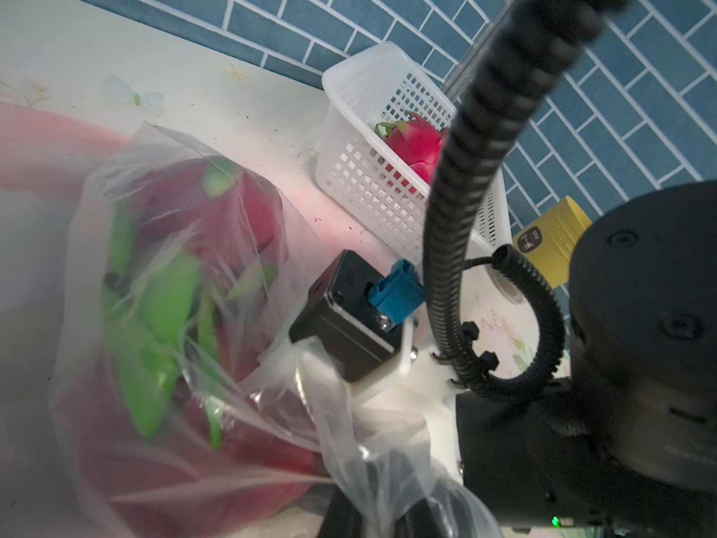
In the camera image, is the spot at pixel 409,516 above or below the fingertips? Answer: Below
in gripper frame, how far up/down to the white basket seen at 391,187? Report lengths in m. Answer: Up by 0.034 meters
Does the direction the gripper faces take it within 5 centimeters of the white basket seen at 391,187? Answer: Yep
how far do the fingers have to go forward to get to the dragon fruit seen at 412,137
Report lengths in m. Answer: 0.380 meters
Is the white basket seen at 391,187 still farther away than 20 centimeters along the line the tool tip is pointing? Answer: Yep
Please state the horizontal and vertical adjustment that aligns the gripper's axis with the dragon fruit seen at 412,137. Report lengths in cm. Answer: Right by 4.6 centimeters, then up by 7.5 centimeters
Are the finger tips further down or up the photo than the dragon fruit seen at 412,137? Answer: Down
